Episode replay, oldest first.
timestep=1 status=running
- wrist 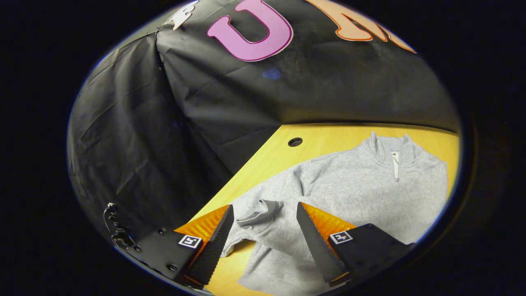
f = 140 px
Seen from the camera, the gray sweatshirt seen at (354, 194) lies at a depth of 20 centimeters.
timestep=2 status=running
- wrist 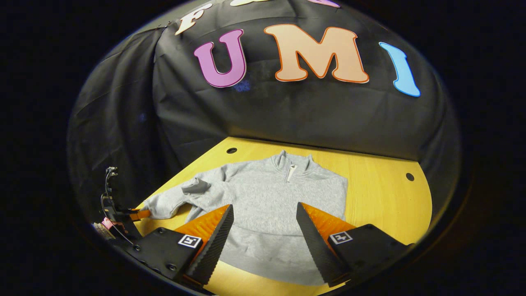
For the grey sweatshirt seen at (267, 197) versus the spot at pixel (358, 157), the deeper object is the spot at pixel (358, 157).
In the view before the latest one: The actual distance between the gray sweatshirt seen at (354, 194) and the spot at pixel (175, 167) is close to 76 centimeters.
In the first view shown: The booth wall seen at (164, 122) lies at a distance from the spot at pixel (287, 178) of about 67 centimeters.
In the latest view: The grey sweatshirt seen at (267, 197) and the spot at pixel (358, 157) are 40 centimeters apart.
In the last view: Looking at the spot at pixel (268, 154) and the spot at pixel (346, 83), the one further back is the spot at pixel (268, 154).
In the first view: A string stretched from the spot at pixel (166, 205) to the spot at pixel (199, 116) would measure 58 centimeters.
